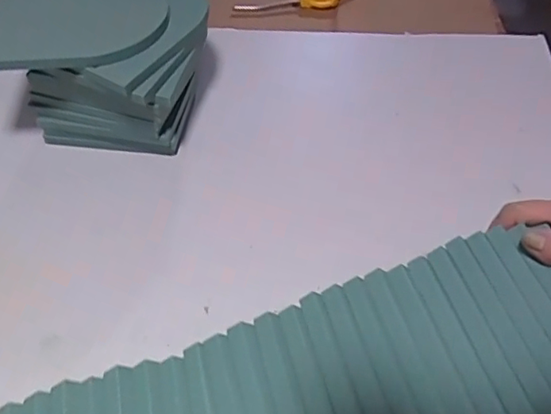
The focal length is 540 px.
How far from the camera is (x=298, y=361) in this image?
0.326 metres

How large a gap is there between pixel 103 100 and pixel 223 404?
33.7cm

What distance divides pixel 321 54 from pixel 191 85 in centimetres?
18.4

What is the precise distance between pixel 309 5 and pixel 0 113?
1.471ft

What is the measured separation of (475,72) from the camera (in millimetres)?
703

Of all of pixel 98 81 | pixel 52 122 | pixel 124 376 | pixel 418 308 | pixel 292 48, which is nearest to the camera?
pixel 124 376

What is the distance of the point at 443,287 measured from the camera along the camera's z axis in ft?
1.195

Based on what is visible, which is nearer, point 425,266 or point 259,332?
point 259,332

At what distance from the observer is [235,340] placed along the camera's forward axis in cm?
32.9

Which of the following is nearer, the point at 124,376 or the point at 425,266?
the point at 124,376

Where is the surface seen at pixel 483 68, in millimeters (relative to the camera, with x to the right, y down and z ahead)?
(268, -178, 698)

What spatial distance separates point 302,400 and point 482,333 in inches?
4.89

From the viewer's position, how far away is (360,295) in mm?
356

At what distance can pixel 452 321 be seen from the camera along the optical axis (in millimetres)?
351

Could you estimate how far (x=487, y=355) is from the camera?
0.339 m

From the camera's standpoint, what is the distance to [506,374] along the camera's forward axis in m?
0.333

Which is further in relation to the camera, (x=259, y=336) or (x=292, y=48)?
(x=292, y=48)

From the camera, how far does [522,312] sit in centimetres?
35.5

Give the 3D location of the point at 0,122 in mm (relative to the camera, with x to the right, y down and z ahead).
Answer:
(-318, -97, 610)

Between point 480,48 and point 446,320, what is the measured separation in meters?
0.473

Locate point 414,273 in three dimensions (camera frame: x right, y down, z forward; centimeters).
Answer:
(9.3, 4.4, 36.7)

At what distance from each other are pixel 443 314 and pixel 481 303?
0.091 ft

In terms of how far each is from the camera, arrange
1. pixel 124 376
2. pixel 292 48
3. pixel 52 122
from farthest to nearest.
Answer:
pixel 292 48 → pixel 52 122 → pixel 124 376
